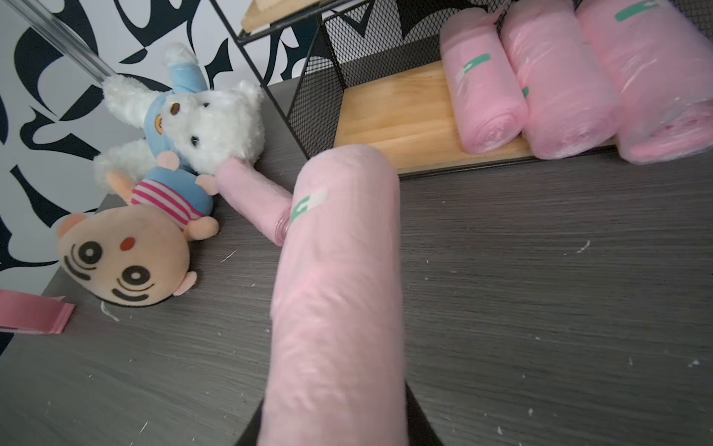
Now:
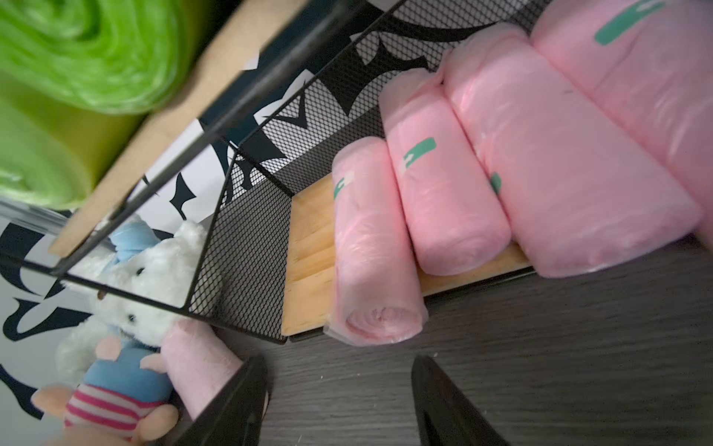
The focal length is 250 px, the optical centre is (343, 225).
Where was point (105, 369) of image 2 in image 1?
[166, 174]
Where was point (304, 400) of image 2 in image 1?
hidden
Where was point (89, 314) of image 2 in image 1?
[99, 153]
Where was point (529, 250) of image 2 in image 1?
[532, 132]
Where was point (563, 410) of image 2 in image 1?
[513, 227]
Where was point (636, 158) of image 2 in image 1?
[606, 86]
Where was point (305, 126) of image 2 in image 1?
[363, 34]
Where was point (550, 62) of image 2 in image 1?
[584, 26]
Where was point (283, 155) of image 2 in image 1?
[336, 55]
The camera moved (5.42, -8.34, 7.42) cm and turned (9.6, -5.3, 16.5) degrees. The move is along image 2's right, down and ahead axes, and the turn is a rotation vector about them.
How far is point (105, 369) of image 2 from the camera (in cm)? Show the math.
Same point in image 1: (166, 174)
Lens distortion: small, but non-square pixels can throw off triangulation
Depth ≈ 25.7 cm
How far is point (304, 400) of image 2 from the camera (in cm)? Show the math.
Same point in image 1: hidden, so can't triangulate
Depth ≈ 18.8 cm
